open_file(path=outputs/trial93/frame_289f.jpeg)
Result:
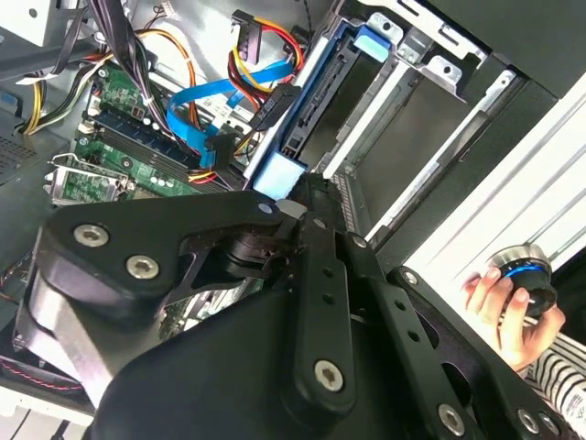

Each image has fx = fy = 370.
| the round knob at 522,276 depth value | 39.1 centimetres |
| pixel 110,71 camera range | 31.5 centimetres |
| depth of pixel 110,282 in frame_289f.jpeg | 6.4 centimetres |
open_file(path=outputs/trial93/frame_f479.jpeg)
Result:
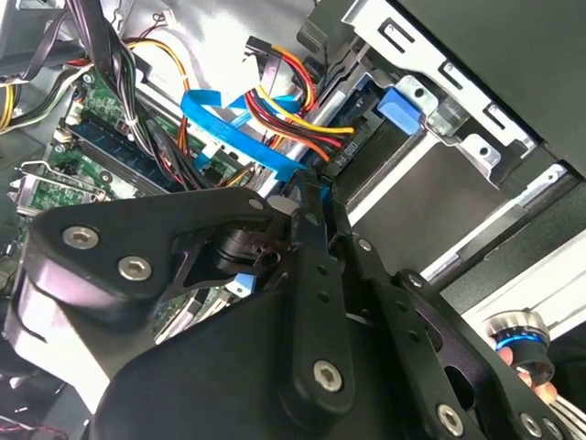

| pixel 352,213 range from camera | 16.5 centimetres |
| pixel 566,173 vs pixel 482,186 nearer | Pixel 566,173 |
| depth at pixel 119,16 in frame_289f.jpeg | 20.0 centimetres |
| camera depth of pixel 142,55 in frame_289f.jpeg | 24.9 centimetres |
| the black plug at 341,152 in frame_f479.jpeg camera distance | 14.8 centimetres |
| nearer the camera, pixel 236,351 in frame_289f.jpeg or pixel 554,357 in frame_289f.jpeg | Pixel 236,351 in frame_289f.jpeg |
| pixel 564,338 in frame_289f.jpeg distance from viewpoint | 65.1 centimetres |
